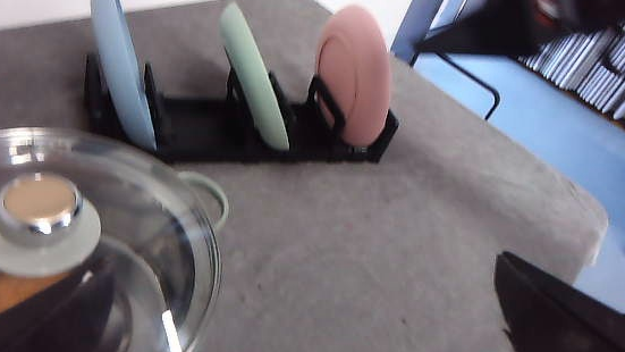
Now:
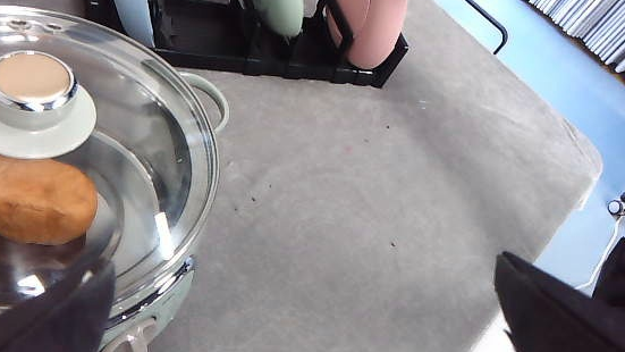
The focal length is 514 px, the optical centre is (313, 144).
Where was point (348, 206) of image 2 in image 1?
[355, 285]
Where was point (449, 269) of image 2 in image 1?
[464, 342]
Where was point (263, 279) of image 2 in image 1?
out of view
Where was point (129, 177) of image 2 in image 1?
[137, 279]
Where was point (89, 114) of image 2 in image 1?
[94, 226]
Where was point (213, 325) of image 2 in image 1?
out of view
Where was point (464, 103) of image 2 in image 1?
[460, 170]
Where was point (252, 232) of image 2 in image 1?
[260, 322]
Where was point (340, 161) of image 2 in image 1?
[343, 240]
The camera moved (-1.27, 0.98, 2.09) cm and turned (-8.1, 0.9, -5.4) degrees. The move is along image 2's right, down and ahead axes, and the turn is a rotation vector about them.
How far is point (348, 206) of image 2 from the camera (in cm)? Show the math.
In image 1: (355, 285)
Lens distortion: small
Corrected for the turn = (355, 285) rotated by (8.1, -0.9, 5.4) degrees = (336, 212)
Shift in x = 336 − 348 = -12 px
Pixels from centre = 336 − 313 = 23 px
Depth = (focal length × move right − pixels from centre × move ahead) ÷ shift = (514 × (-1.27) − 23 × 2.09) ÷ (-12) = (-652.78 − 48.07) ÷ (-12) = -700.85 ÷ (-12) = 58.4 cm
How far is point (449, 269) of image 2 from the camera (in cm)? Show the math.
In image 1: (464, 342)
Lens distortion: small
Corrected for the turn = (464, 342) rotated by (8.1, -0.9, 5.4) degrees = (434, 274)
Shift in x = 434 − 449 = -15 px
Pixels from centre = 434 − 313 = 121 px
Depth = (focal length × move right − pixels from centre × move ahead) ÷ shift = (514 × (-1.27) − 121 × 2.09) ÷ (-15) = (-652.78 − 252.89) ÷ (-15) = -905.67 ÷ (-15) = 60.4 cm
